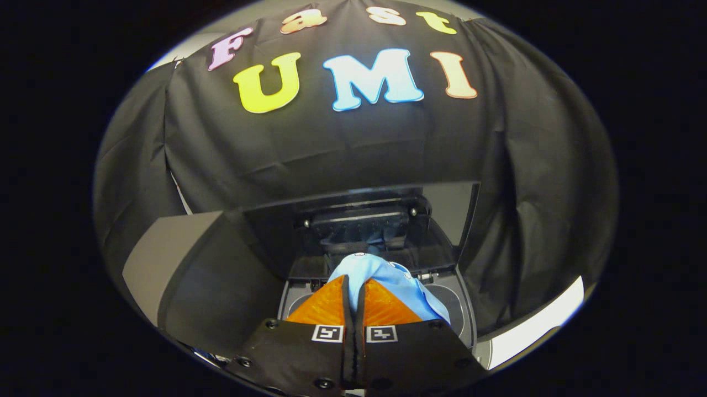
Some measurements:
From where this photo was taken, how far away is the surface at (461,312) in centimetres?
Answer: 22.0 cm
Work out how far the washing machine at (461,309) is from the camera's viewpoint. Measure in centimetres.
Answer: 22.6 cm
How much greater is the camera distance to the surface at (302,188) than to the surface at (389,92) in centimetres?
Answer: 24.3 cm
Do you think the surface at (389,165) or the surface at (349,225) is closer to the camera?
Answer: The surface at (349,225)
Please compute the straight-line distance between the surface at (389,165) and the washing machine at (461,309). Measure in centimetres.
Answer: 66.5 cm
I want to know how far the surface at (506,173) is from the camera. Measure in centimetres.
Answer: 67.9 cm
Is the separation between the surface at (454,236) and the camera under 20 cm? Return a boolean.
Answer: False
Let me check the distance from the surface at (506,173) to the surface at (461,312). Measure in centimetres.
Answer: 84.9 cm
